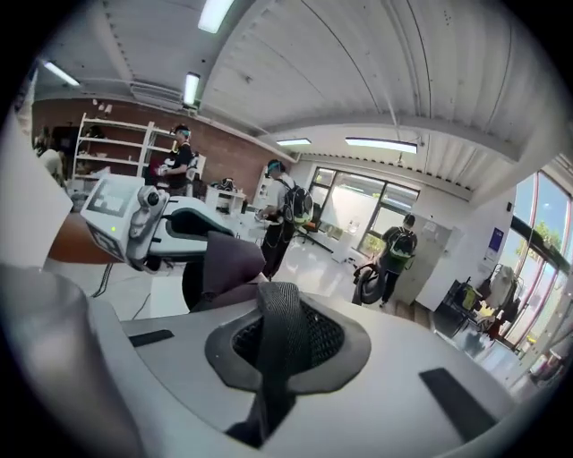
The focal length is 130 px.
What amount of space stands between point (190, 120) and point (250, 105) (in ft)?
5.97

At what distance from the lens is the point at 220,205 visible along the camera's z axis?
391.2 centimetres

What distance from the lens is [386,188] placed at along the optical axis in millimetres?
3248

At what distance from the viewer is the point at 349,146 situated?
2.93 m

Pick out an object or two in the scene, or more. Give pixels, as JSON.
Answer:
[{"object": "black woven webbing strap", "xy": [281, 344]}]

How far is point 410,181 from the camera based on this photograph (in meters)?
2.63

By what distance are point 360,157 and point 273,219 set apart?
333.5 cm

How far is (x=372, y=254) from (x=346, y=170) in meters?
2.66

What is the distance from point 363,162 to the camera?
3.37m

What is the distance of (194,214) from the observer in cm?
17.0

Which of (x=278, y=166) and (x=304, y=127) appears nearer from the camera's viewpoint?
(x=278, y=166)

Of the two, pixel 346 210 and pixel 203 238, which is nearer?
pixel 203 238

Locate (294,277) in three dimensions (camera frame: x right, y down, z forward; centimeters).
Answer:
(3.4, 98.9, 256.5)

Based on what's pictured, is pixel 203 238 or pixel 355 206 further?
pixel 355 206

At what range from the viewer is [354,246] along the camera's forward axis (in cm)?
381.2

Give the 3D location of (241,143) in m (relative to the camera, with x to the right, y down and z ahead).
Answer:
(-1.618, -2.667, 3.724)

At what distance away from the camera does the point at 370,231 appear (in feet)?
11.64

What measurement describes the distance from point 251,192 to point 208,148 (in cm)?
204.2
